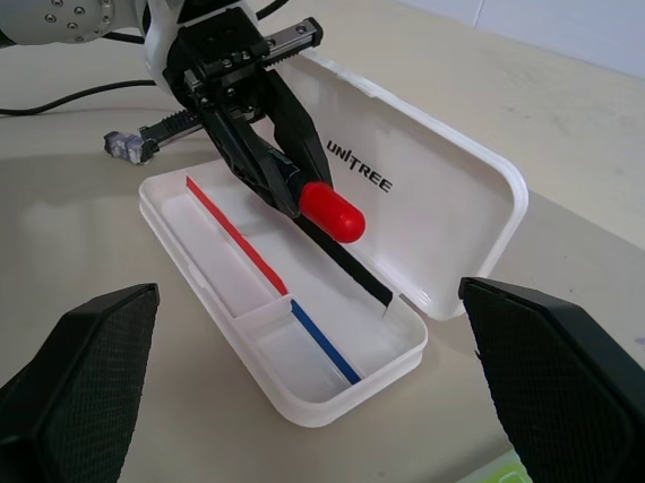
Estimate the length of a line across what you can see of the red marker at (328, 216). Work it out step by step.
True span ≈ 1.6 cm
Endpoints: (320, 227), (343, 198)
Apparent span = √((343 − 320)² + (227 − 198)²) = 37 px
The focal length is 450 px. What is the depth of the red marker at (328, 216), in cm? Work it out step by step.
Depth = focal length × true span / apparent span = 450 × 1.6 / 37 = 19.5 cm
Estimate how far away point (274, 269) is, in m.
0.263
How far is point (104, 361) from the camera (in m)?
0.072
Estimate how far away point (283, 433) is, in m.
0.197
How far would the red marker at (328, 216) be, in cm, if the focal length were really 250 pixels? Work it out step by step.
Depth = focal length × true span / apparent span = 250 × 1.6 / 37 = 10.8 cm
